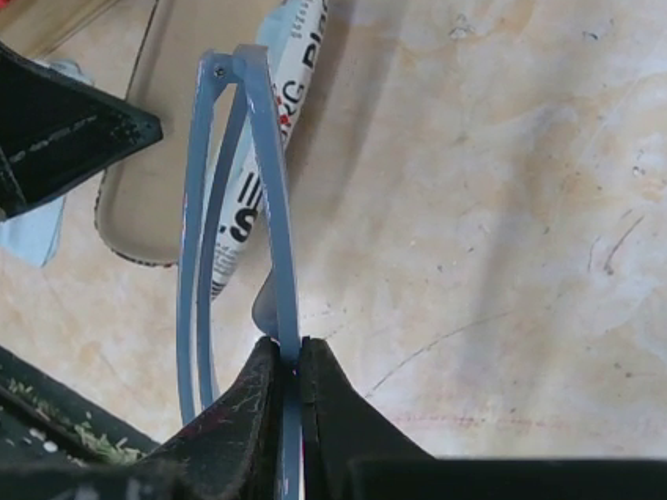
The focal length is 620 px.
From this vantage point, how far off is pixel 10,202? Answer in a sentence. Measured from the camera, pixel 10,202 is 25.4 cm away.
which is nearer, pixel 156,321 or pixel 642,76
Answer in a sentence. Of the two, pixel 156,321 and pixel 642,76, the one nearest the camera is pixel 642,76.
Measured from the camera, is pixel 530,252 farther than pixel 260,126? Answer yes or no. Yes
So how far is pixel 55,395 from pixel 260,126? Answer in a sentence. Measured in 3D, the distance from pixel 55,395 to pixel 260,126 is 37.1 cm.
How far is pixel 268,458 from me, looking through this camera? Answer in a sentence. Relative to the camera, pixel 268,458 sits at a depth of 7.7 cm.
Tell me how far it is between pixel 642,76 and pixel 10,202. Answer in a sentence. Pixel 642,76 and pixel 10,202 are 26.8 cm apart.
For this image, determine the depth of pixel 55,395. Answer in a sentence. From the viewpoint of this photo, pixel 55,395 is 42.4 cm away.
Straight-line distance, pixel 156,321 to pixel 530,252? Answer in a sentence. Going straight from pixel 156,321 to pixel 530,252 covers 22.2 cm.
